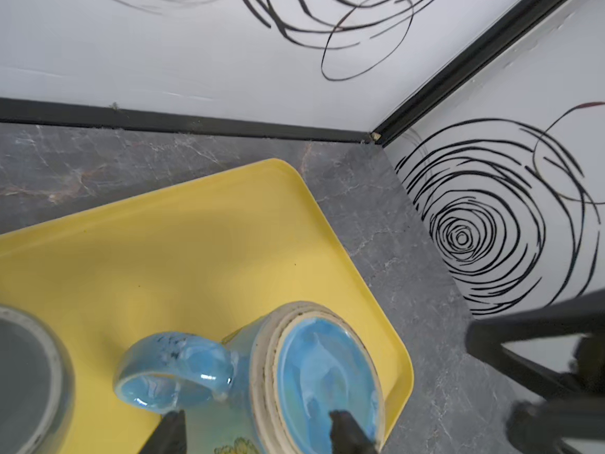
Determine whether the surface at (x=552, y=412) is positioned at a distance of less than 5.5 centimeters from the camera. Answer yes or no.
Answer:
No
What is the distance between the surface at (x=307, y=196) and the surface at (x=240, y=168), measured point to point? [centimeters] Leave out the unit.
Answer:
9.1
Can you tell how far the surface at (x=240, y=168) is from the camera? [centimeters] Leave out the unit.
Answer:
34.6
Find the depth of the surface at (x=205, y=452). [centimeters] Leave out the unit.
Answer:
16.9
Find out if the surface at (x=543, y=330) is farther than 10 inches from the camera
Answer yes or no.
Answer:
No
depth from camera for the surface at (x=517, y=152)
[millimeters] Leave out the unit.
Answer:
559
